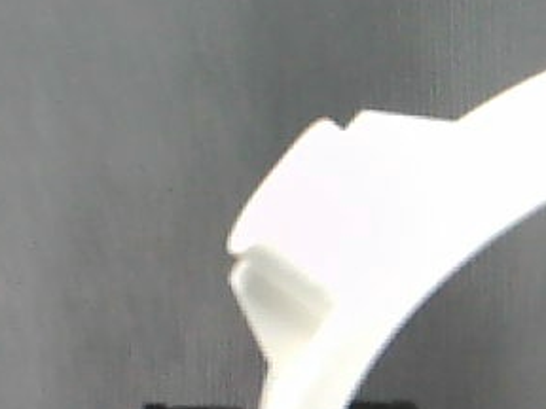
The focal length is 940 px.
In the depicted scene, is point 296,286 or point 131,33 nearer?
point 296,286

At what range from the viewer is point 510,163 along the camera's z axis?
0.090 meters

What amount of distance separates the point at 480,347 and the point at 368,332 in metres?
0.209

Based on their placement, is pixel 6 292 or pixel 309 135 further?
pixel 6 292

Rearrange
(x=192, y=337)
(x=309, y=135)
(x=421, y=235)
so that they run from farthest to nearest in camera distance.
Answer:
(x=192, y=337) → (x=309, y=135) → (x=421, y=235)

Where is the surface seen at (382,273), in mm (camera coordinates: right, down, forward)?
(11, 7, 91)

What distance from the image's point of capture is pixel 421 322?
293 mm

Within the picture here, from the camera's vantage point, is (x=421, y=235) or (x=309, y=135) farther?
(x=309, y=135)

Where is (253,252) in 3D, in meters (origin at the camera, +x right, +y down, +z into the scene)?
(-0.002, 0.006, 0.106)

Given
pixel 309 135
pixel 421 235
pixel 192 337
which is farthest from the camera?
pixel 192 337

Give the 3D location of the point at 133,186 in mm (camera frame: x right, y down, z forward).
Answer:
(-40, -5, 274)

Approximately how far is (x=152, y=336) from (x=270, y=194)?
0.165m

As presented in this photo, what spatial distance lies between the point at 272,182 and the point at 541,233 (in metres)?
0.206

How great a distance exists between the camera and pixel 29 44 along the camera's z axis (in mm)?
286

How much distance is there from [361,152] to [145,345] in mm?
173

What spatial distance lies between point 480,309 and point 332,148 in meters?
0.199

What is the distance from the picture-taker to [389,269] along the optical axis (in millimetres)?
91

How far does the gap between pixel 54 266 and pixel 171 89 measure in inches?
2.44

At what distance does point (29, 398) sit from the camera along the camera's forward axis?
0.862ft

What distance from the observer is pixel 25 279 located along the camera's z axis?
0.270 meters

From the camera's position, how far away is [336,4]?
0.278m

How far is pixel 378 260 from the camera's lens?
9.2cm

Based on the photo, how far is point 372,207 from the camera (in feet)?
0.316
